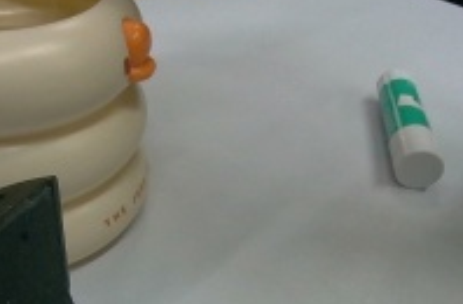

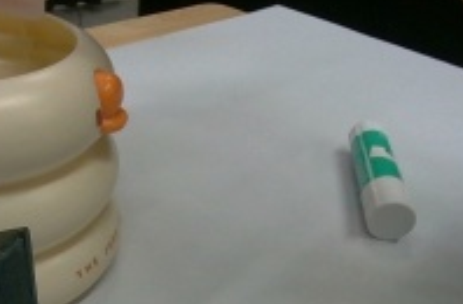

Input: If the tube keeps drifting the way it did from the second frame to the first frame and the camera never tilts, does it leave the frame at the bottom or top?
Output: Top.
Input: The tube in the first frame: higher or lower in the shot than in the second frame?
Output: Higher.
